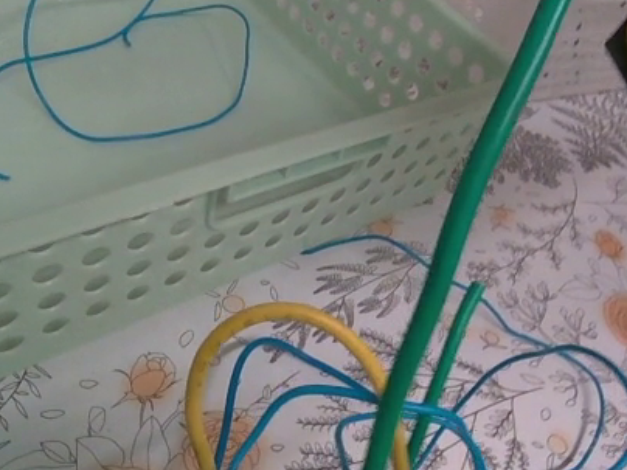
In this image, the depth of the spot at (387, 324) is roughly 26.6 cm.
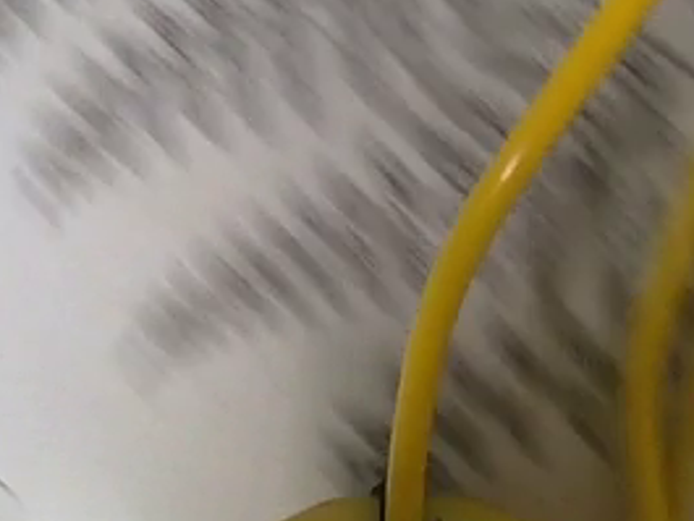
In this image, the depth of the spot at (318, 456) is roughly 9.6 cm.
